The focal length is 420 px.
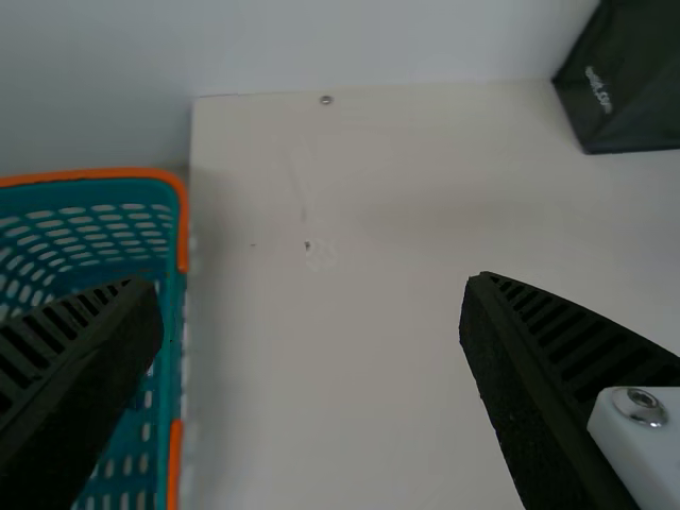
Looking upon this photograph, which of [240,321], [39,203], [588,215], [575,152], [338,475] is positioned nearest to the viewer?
[338,475]

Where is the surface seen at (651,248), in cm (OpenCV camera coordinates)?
(35.0, 0.0, 46.1)

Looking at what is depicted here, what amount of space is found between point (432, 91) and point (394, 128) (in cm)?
8.3

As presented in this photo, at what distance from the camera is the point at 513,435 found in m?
0.082

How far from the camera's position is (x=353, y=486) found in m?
0.356

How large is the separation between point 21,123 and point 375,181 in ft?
1.526

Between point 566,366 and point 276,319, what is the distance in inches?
14.08

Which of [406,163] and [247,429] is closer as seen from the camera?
[247,429]

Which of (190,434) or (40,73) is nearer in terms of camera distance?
(190,434)

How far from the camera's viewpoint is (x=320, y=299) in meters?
0.426

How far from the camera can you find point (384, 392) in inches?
15.35

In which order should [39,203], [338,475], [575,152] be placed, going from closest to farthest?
1. [338,475]
2. [39,203]
3. [575,152]

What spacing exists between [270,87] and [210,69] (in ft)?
0.245

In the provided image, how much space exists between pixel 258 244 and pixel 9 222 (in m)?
0.280

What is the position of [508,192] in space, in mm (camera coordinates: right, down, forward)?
(198, -65, 486)

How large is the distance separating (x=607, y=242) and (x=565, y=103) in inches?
7.81

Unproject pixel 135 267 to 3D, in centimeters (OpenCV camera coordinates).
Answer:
(-28.5, 2.6, 57.4)

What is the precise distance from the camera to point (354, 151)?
0.505 meters

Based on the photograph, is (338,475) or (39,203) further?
(39,203)

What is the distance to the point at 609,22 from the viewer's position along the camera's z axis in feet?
1.516

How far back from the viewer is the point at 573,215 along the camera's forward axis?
47.6cm

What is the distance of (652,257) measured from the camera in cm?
45.6

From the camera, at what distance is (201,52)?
47.4cm
